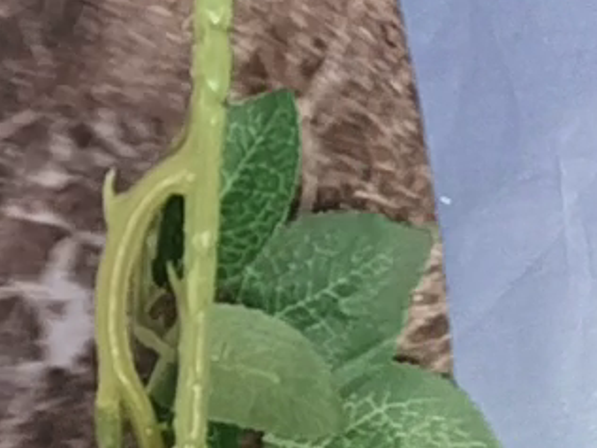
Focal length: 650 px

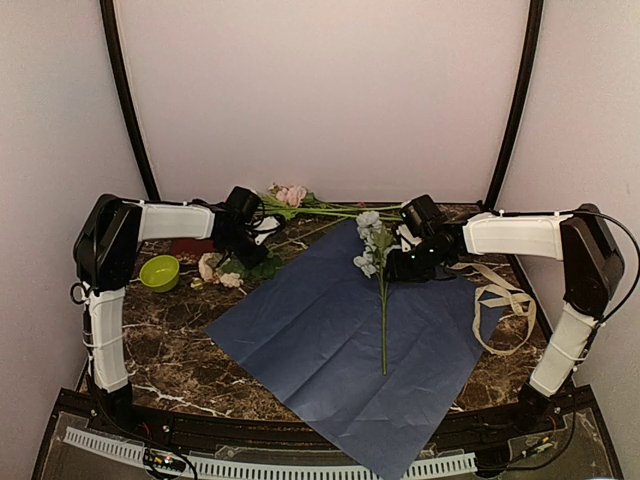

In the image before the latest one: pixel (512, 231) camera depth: 0.12 m
